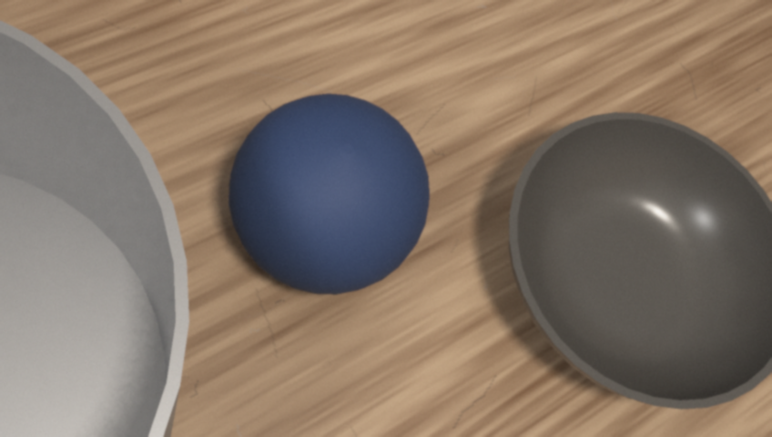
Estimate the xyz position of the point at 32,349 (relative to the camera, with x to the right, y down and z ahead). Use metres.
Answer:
(-0.113, 0.042, 0.276)

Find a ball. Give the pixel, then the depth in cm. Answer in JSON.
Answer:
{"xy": [329, 194], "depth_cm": 25.5}

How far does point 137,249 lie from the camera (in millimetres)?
269

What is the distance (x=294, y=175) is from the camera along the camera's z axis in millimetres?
256

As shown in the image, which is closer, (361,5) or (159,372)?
(159,372)

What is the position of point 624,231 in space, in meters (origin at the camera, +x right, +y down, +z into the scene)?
(0.095, 0.005, 0.344)

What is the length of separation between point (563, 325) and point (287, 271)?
11.0 cm

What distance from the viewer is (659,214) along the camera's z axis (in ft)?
1.142

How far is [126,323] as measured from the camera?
28.6cm

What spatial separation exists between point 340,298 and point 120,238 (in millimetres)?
79

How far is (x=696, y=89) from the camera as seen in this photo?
38.6cm

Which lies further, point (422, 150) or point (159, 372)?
point (422, 150)

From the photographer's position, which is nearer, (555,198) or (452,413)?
(452,413)

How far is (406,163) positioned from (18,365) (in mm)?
138

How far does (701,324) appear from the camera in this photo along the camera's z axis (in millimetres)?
331

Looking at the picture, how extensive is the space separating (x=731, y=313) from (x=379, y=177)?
15.9cm

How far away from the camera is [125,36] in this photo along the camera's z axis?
33.1cm

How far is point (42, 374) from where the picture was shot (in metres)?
0.274
